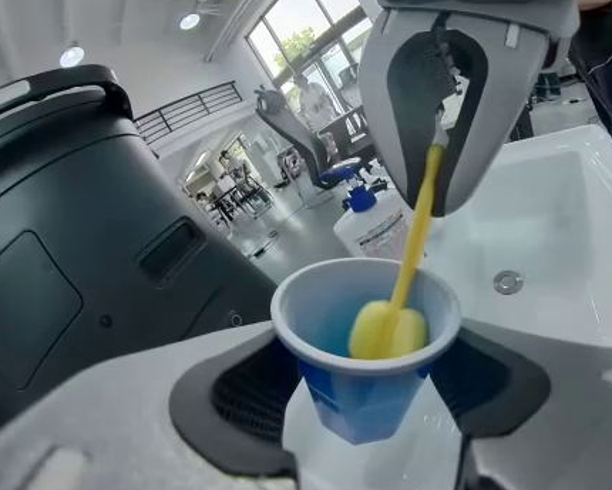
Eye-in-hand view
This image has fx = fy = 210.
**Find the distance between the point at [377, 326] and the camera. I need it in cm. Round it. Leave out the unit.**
9

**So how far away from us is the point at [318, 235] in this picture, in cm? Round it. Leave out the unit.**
199

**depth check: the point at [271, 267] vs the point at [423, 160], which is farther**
point at [271, 267]

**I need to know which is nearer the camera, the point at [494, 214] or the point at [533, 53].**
point at [533, 53]

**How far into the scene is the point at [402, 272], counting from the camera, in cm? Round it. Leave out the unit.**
11

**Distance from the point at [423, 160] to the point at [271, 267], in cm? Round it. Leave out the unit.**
207

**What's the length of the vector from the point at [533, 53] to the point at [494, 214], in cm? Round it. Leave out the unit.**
49

